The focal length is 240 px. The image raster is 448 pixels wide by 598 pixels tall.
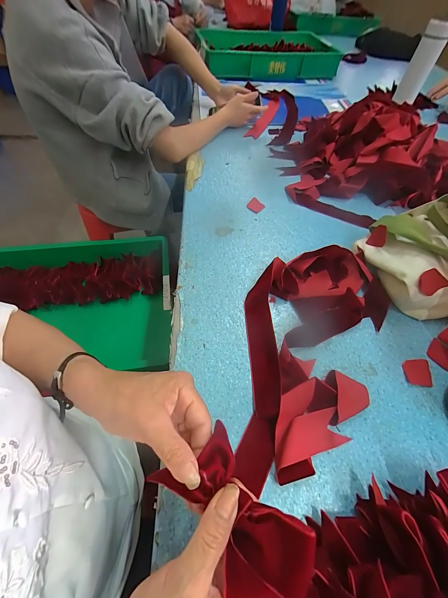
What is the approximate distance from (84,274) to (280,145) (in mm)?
643

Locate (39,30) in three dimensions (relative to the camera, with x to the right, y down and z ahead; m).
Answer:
(-0.336, -0.489, 0.444)

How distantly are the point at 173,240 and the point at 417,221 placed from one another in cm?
73.2

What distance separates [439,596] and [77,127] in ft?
2.838

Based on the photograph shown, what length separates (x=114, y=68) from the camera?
47.5 centimetres

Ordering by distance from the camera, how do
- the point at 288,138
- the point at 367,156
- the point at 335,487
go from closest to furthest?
the point at 335,487 < the point at 367,156 < the point at 288,138

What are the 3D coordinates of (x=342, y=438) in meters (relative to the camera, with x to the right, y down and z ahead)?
(0.132, 0.156, 0.273)

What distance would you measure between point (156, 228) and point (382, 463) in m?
0.840

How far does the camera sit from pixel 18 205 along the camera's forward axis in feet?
5.116

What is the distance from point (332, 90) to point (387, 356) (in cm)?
103.5

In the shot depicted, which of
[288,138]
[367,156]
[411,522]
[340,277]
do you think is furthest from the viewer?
[288,138]

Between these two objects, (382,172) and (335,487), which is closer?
(335,487)

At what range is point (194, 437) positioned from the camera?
20.9 centimetres

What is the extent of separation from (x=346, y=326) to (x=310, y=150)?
1.612 ft

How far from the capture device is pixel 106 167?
2.164 ft

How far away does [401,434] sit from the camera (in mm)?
279

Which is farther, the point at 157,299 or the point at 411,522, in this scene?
the point at 157,299

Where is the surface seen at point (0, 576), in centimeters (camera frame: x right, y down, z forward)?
(-13.1, 16.3, 14.3)

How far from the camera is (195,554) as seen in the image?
156mm

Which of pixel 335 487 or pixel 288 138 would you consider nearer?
pixel 335 487

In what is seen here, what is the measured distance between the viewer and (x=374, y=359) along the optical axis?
1.079 feet

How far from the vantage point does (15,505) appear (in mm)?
162

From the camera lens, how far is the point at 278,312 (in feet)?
1.195
